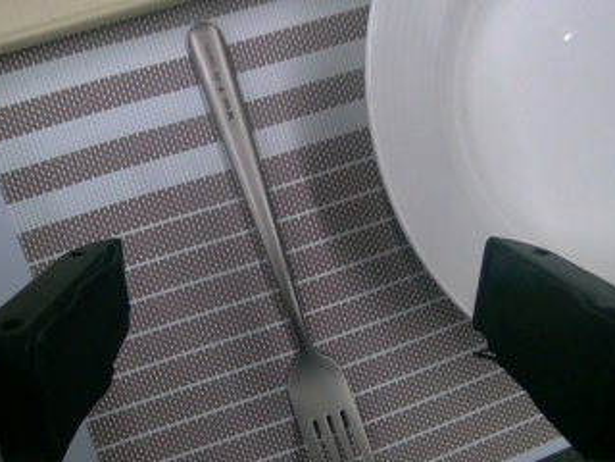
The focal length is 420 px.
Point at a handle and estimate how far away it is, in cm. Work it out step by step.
Location: (208, 45)
Edges: (200, 26), (307, 349)
Span in pixels = √((307 - 200)² + (349 - 26)²) = 340 px
Real span ≈ 12.9 cm
Depth = focal length × real span / span in pixels = 420 × 12.9 / 340 = 15.9 cm
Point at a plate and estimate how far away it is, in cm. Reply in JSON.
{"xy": [519, 85], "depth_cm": 16.2}
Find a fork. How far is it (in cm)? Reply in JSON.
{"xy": [327, 414], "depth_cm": 16.9}
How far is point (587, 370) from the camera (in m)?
0.07
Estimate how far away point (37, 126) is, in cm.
15.1
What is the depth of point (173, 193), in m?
0.16
